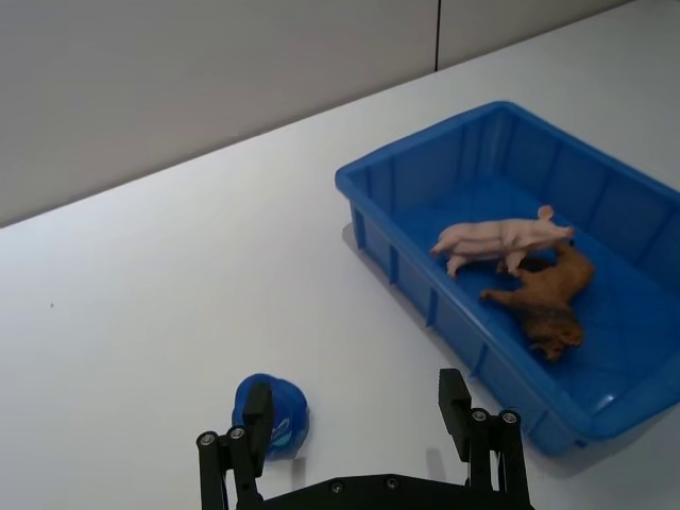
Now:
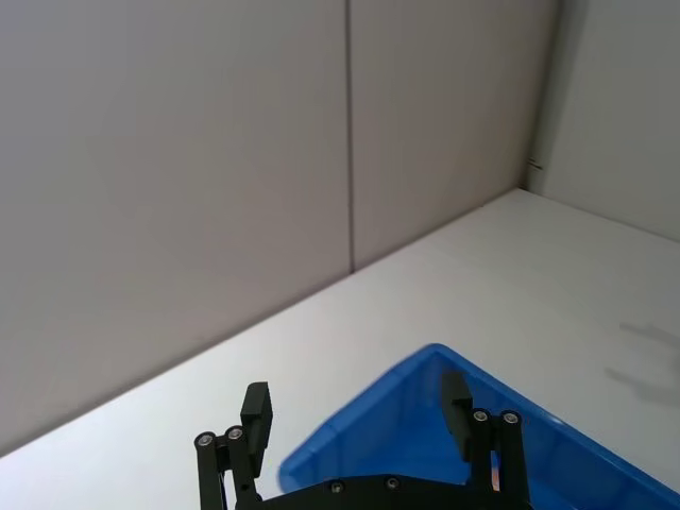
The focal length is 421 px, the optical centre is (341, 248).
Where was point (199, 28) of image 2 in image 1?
out of view
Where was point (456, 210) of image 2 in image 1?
[563, 17]
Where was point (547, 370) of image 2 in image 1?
[626, 157]
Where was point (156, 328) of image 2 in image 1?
[244, 92]
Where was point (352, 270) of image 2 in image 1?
[434, 69]
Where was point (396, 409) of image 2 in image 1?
[454, 158]
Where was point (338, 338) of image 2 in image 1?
[410, 121]
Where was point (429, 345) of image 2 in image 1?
[496, 102]
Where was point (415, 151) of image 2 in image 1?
out of view
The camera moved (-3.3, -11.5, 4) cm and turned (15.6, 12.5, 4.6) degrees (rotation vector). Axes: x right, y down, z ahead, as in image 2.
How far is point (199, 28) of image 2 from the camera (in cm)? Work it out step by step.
Same point in image 1: out of view, so can't triangulate
Estimated depth ≈ 33.6 cm
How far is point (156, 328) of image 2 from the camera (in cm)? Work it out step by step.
Same point in image 1: (244, 92)
Lens distortion: small
Corrected for the turn = (244, 92) rotated by (-15.6, -12.5, -4.6) degrees = (141, 218)
Shift in y = 218 - 328 = -110 px
Pixels from centre = 218 - 248 = -30 px
Depth = (focal length × move down - pixels from centre × move ahead) / shift = (421 × (-11.5) - (-30) × 4) / (-110) = (-4841.5 - (-120)) / (-110) = -4721.5 / (-110) = 42.9 cm
